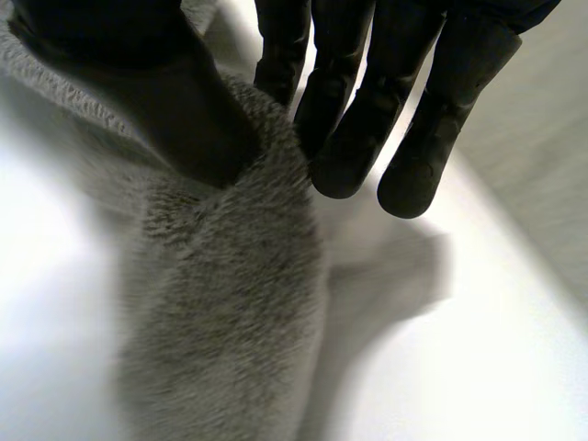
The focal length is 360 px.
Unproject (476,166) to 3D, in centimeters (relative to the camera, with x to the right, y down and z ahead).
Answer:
(32.2, -8.8, 62.5)

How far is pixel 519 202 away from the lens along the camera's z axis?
0.575m

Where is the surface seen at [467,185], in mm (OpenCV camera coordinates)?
(285, -52, 583)

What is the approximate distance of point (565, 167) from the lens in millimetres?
528

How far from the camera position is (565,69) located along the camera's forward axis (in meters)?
0.526

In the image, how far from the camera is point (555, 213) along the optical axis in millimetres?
538

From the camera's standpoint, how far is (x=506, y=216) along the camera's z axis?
23.19 inches

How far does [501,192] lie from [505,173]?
3.2cm

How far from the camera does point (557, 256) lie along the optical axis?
21.13 inches

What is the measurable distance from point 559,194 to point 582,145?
0.074 metres

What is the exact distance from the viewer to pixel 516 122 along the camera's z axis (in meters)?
0.575

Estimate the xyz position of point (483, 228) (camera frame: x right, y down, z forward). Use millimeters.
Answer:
(280, 16, 522)

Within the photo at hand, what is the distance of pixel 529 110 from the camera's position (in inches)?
22.12

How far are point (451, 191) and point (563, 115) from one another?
19.7 centimetres

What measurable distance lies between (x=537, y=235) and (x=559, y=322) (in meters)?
0.143

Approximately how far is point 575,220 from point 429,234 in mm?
268

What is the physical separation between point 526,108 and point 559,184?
12.9cm

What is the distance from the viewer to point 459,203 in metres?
0.531
